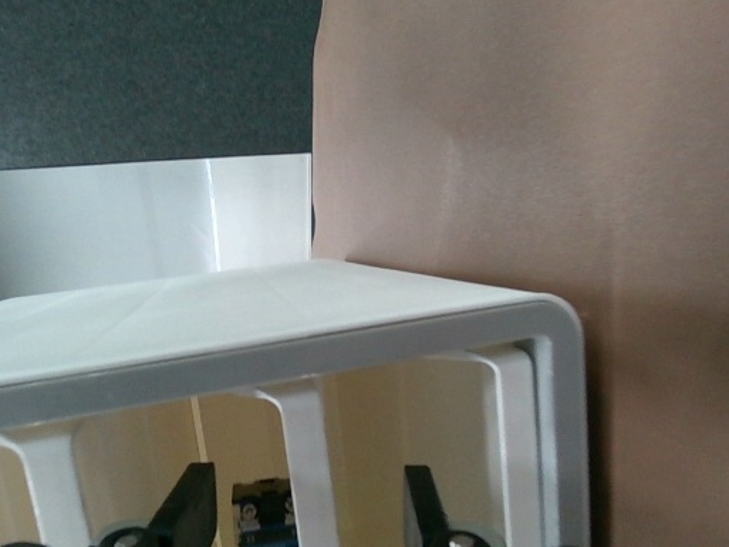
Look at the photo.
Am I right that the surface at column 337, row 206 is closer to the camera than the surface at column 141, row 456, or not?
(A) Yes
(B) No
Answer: (B) No
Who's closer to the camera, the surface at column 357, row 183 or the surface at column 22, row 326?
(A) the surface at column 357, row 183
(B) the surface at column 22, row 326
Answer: (B) the surface at column 22, row 326
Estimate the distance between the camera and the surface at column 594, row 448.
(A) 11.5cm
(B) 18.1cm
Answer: (B) 18.1cm
